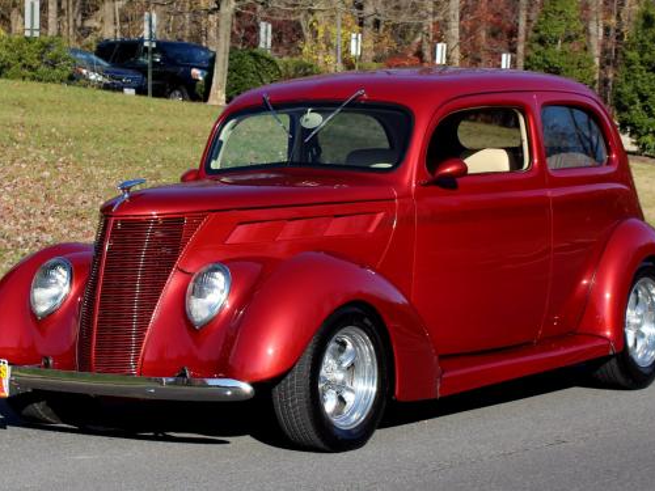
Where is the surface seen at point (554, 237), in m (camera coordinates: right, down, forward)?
(1.41, -0.05, 8.97)

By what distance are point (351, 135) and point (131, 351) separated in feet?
7.17

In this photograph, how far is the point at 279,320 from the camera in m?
6.84

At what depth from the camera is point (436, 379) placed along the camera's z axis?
7.75 m

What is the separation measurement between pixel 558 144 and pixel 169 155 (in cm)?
1612

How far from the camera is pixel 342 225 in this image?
7656 millimetres

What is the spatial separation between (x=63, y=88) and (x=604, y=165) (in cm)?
2137

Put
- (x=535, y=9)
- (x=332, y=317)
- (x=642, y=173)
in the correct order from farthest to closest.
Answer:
(x=535, y=9), (x=642, y=173), (x=332, y=317)

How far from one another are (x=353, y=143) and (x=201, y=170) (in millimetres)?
1110

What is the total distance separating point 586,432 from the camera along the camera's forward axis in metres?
8.23

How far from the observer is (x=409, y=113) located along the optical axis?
330 inches

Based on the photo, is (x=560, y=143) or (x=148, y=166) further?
(x=148, y=166)

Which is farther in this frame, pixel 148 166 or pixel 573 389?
pixel 148 166

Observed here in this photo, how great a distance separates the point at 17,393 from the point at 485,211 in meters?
2.85

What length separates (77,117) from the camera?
1064 inches

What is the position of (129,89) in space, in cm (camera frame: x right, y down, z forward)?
(-494, -388, 3613)

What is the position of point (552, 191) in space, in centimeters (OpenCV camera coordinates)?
(140, -33, 901)

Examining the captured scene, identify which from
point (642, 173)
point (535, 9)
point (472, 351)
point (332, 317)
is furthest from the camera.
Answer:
point (535, 9)

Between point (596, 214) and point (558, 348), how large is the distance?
1.04 m

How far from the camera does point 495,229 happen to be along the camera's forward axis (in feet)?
27.9

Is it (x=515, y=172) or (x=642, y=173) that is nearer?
(x=515, y=172)

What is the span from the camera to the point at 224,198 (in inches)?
288

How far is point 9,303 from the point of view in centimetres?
776
